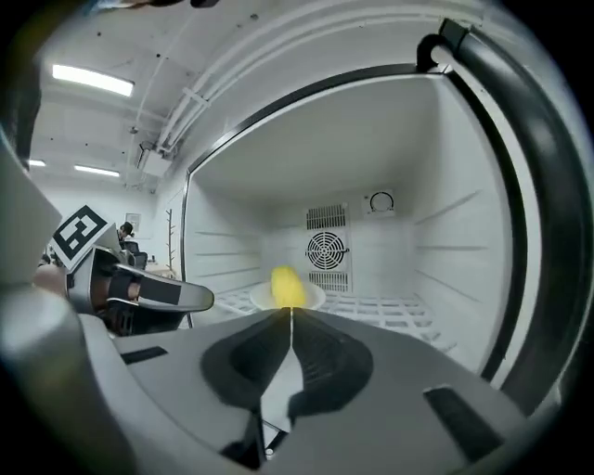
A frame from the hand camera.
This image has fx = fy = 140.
Identify whichever of the point at 188,130 and the point at 240,197 lies farther from the camera.
Answer: the point at 188,130
Identify whichever of the point at 265,205 and the point at 327,284 lies farther from the camera.
Answer: the point at 265,205
Identify whichever of the point at 345,241 and the point at 263,276 lies farther from the camera.
Answer: the point at 263,276
Estimate the distance between the camera and the point at 288,248. Give it in cm. No need to be exact.
Answer: 34 cm
